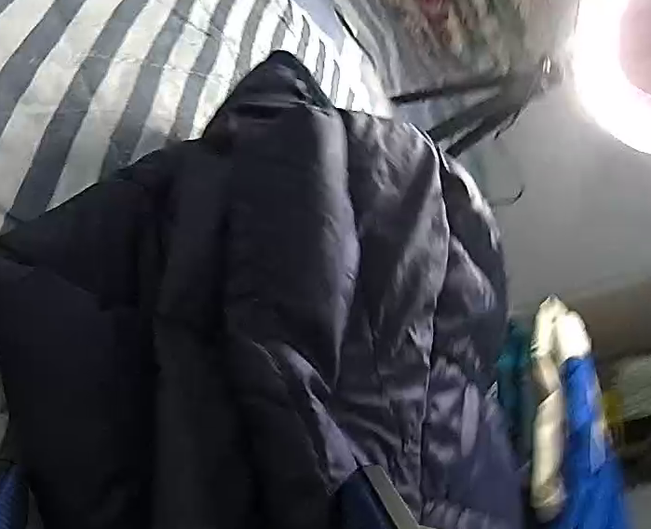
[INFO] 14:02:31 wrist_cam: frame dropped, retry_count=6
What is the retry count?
6 retries
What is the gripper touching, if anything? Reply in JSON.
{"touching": "dark puffer jacket"}
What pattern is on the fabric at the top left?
It has grey and white stripes.
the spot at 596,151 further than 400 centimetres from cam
Nope.
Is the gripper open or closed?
Can't tell from this view
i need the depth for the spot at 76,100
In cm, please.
Approx. 18.0 centimetres.
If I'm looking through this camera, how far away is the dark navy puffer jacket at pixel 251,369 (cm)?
Approx. 13.2 centimetres.
